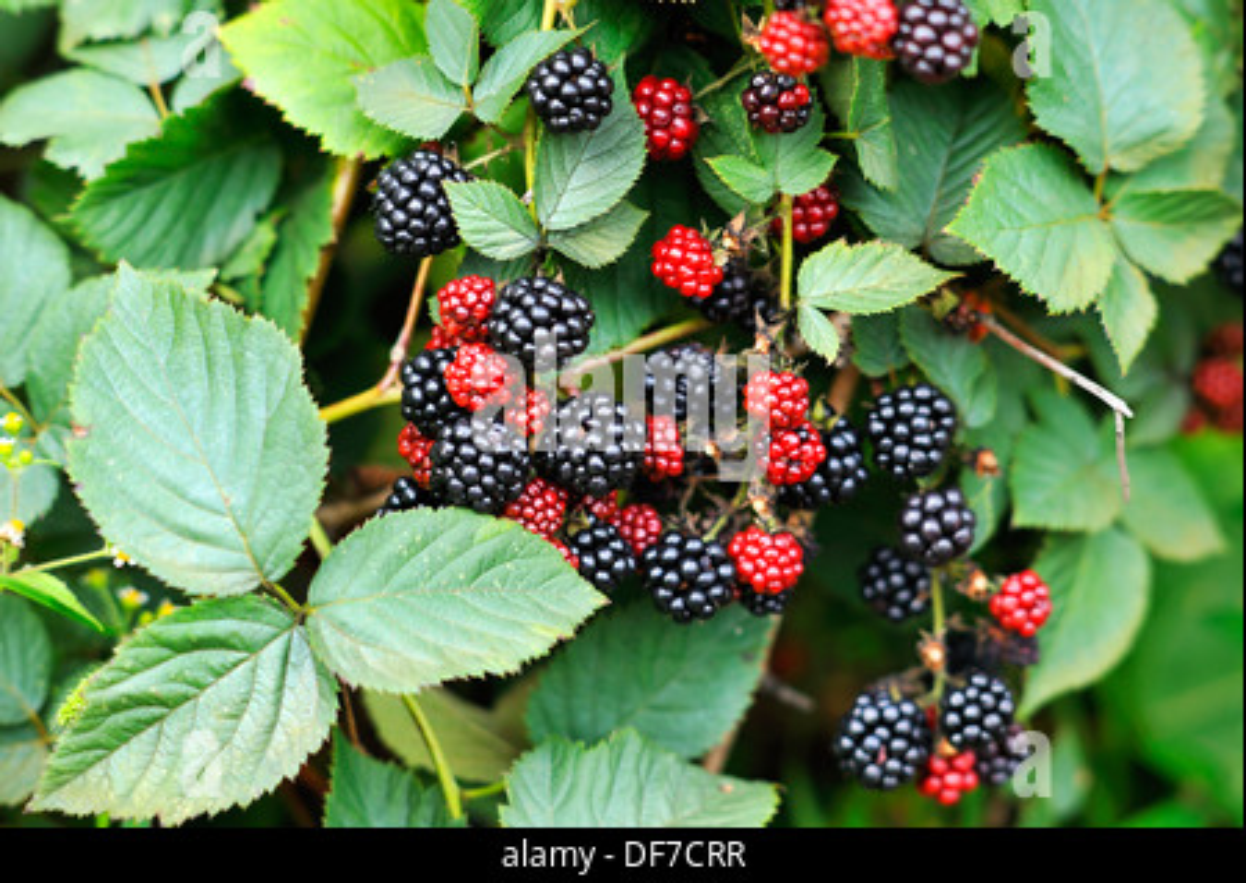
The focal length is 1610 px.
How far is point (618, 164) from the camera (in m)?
0.32
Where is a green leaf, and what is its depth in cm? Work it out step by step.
Position in the image: (197, 441)
Opposite edges: (134, 280), (253, 588)
Apparent size = sqrt((253 - 134)**2 + (588 - 280)**2) = 330 px
Physical size ~ 6.5 cm
Depth = focal length * physical size / apparent size = 1610 * 6.5 / 330 = 31.7 cm
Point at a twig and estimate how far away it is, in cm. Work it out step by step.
Position in the image: (1078, 383)
Opposite edges: (992, 316), (1131, 494)
Apparent size = sqrt((1131 - 992)**2 + (494 - 316)**2) = 226 px
Physical size ~ 4.6 cm
Depth = focal length * physical size / apparent size = 1610 * 4.6 / 226 = 32.8 cm
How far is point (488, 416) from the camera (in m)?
0.31
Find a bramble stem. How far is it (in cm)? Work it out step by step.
Position in the image: (436, 757)
Opposite edges: (408, 696), (461, 817)
Apparent size = sqrt((461 - 408)**2 + (817 - 696)**2) = 132 px
Physical size ~ 3.0 cm
Depth = focal length * physical size / apparent size = 1610 * 3.0 / 132 = 36.6 cm
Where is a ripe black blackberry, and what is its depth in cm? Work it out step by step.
Position in the image: (593, 447)
Opposite edges: (538, 460), (643, 433)
Apparent size = sqrt((643 - 538)**2 + (460 - 433)**2) = 108 px
Physical size ~ 2.1 cm
Depth = focal length * physical size / apparent size = 1610 * 2.1 / 108 = 31.3 cm
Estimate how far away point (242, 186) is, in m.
0.39
